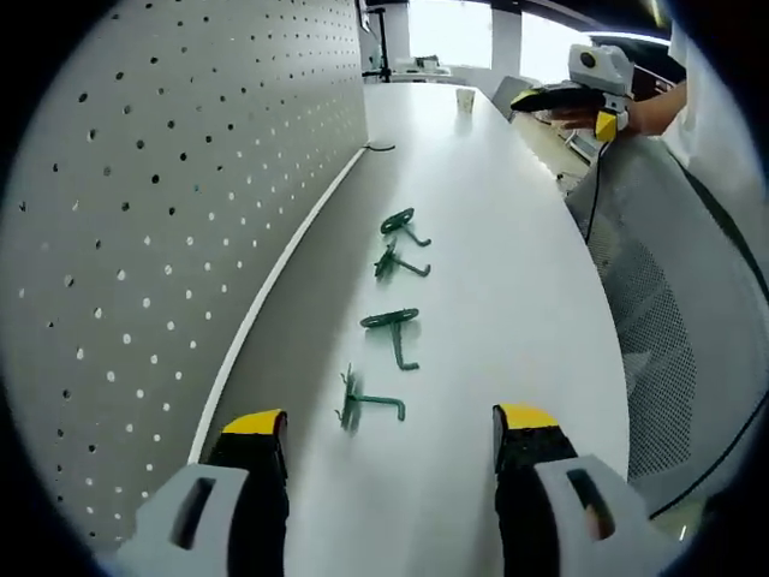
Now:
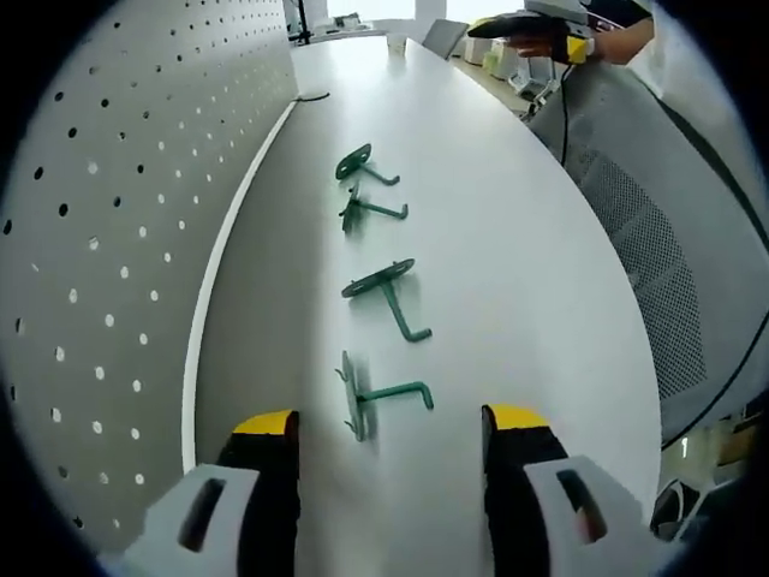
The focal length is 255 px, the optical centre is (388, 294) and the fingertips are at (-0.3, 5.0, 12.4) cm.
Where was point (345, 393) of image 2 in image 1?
[343, 393]
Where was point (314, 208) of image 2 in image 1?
[357, 251]
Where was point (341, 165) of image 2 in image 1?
[387, 222]
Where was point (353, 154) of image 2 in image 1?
[398, 215]
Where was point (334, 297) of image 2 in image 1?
[355, 326]
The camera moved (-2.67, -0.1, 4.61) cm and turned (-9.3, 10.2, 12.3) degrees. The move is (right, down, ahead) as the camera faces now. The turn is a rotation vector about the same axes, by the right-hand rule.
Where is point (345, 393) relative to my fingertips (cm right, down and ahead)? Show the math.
Same point in image 1: (343, 393)
Lens distortion: too large to triangulate
Depth by eye ≈ 12.5 cm
Right of the camera ≈ -2.2 cm
Down from the camera ≈ 5.2 cm
Offset = (right, down, depth) − fingertips = (-2.2, 5.2, 12.5) − (-0.3, 5.0, 12.4) = (-1.9, 0.2, 0.1) cm
Is that point where the fingertips would close? yes
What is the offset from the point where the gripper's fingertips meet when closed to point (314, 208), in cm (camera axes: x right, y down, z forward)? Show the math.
Same point in image 1: (357, 251)
Lens distortion: too large to triangulate
Depth by eye ≈ 18.7 cm
Right of the camera ≈ -5.9 cm
Down from the camera ≈ -6.7 cm
Offset = (right, down, depth) − fingertips = (-5.9, -6.7, 18.7) − (-0.3, 5.0, 12.4) = (-5.6, -11.7, 6.3) cm
Is that point where the fingertips would close? no
